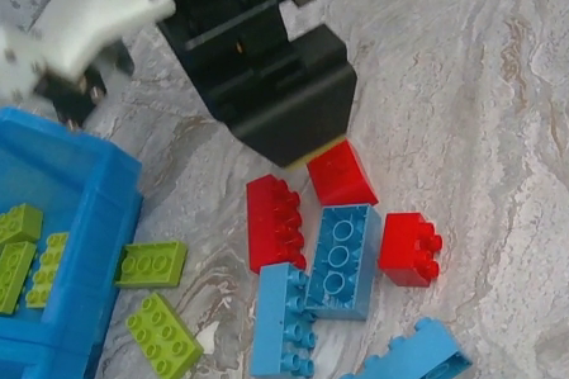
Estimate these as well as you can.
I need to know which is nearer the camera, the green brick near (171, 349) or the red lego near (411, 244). red lego
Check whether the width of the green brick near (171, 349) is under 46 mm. Yes.
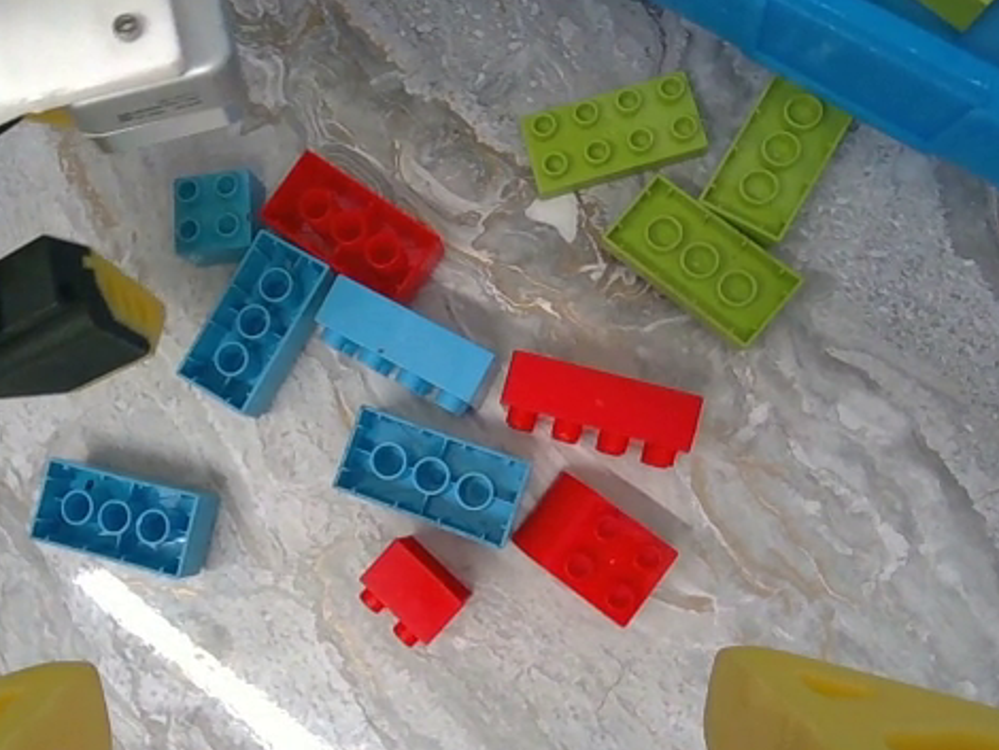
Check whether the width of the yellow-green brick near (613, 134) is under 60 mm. Yes.
